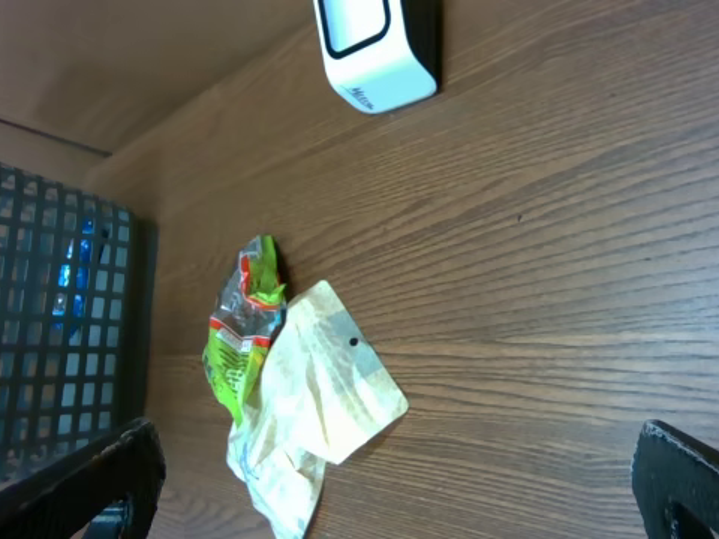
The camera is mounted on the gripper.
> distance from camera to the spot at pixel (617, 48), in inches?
~12.4 inches
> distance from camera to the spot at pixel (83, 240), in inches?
~25.9 inches
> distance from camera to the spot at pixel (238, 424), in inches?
~19.0 inches
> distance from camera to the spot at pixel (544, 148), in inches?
~13.4 inches
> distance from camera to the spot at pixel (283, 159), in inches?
~22.0 inches
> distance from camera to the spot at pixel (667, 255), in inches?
~10.8 inches
